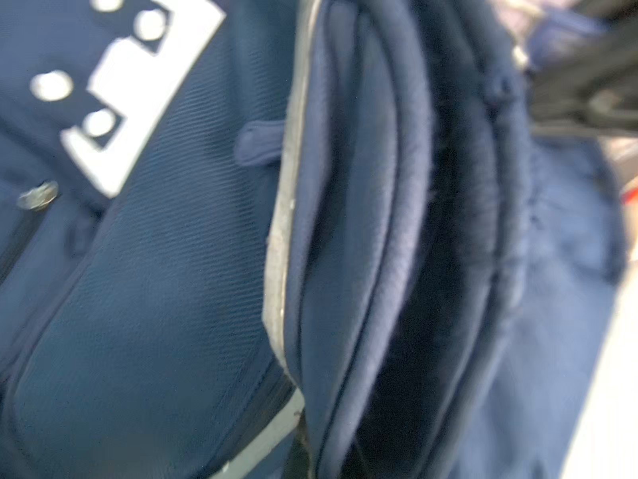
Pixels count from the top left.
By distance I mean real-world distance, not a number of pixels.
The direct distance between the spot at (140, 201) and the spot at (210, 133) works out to 41 millimetres.
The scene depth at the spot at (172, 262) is 116 millimetres.
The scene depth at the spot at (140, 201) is 119 millimetres.
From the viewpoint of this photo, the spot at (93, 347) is 121 millimetres away.
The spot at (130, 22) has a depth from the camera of 124 millimetres.
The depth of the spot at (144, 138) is 119 millimetres.
